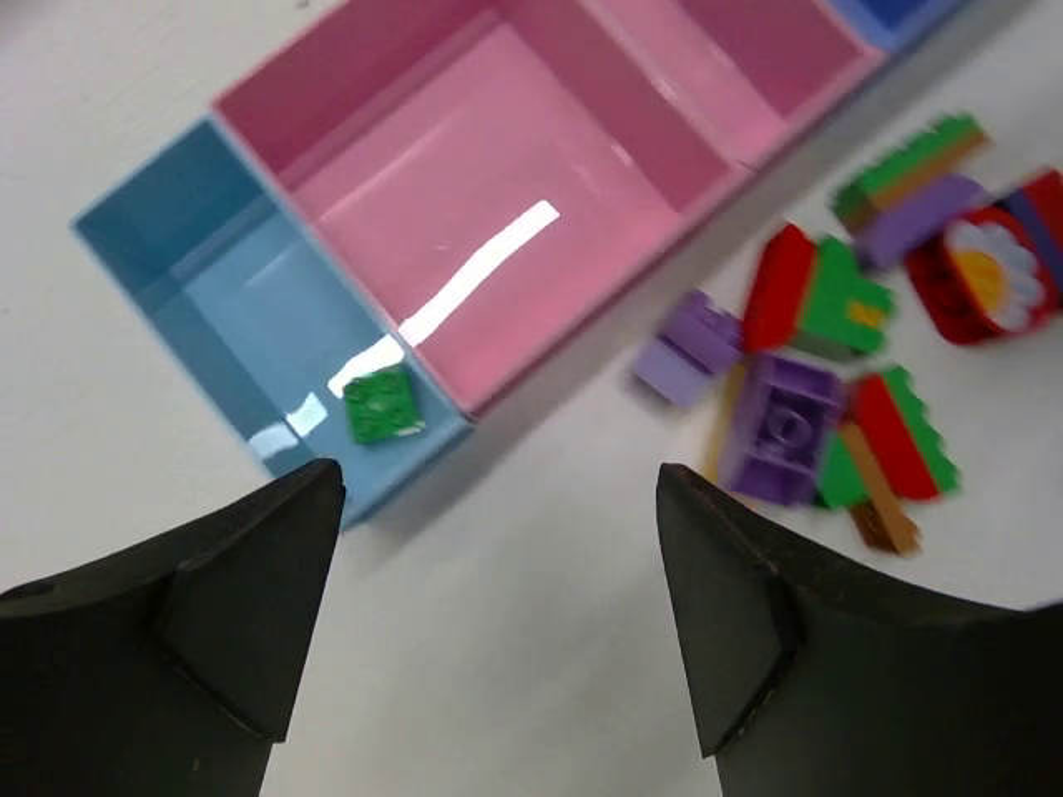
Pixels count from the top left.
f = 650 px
**Question:** To pick up the green lego at pixel x=384, y=407, how wide is it across? (in m) Round it.
**Answer:** 0.03 m.

**Question:** Estimate how far the green lego at pixel x=384, y=407 lies from the light blue bin at pixel x=201, y=233 in the physical scene. (in m) Round it.
**Answer:** 0.13 m.

